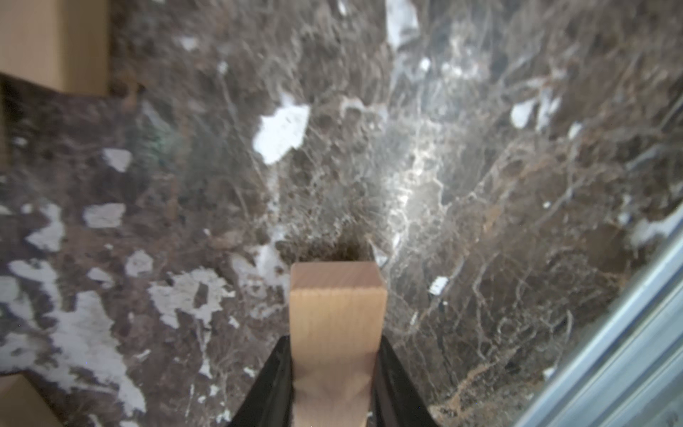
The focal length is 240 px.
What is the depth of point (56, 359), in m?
0.106
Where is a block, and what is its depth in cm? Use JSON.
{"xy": [338, 292], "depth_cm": 7.0}
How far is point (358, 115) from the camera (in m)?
0.076
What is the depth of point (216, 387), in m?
0.115
